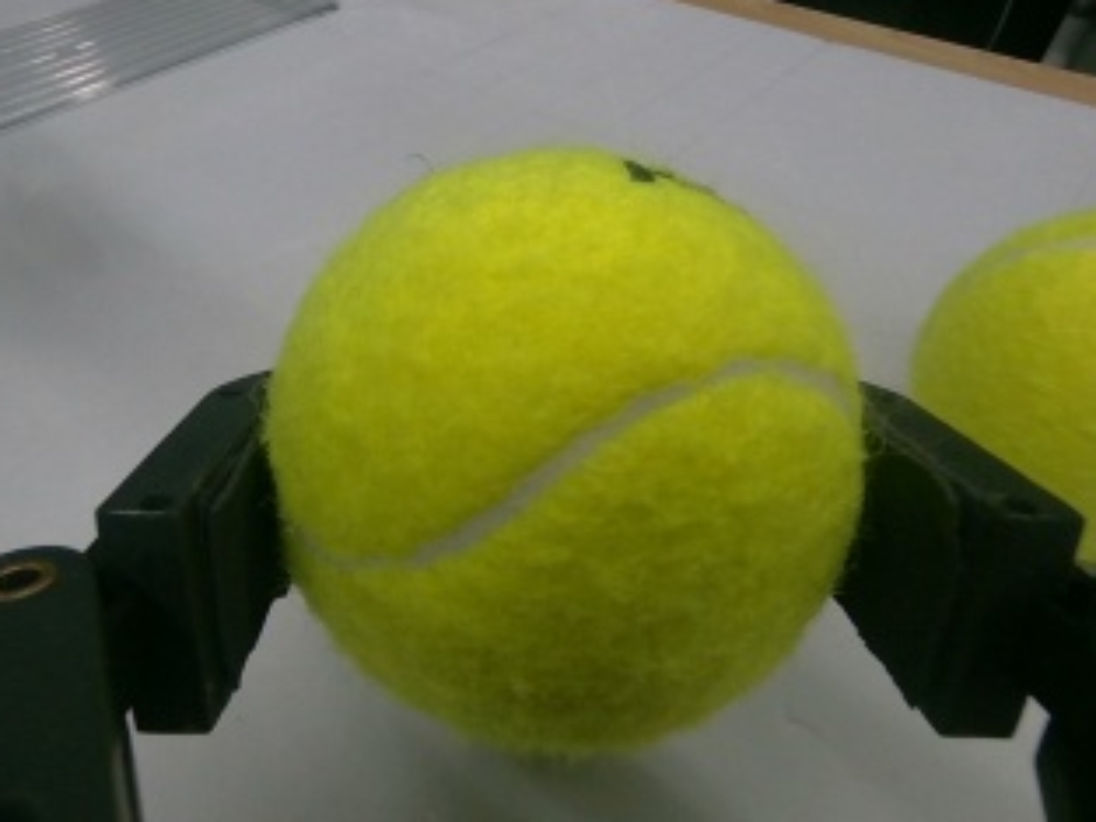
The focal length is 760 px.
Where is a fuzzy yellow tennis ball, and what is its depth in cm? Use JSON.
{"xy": [562, 424], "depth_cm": 5.3}
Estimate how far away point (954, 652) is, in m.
0.07
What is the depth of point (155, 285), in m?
0.21
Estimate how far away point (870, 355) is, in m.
0.20
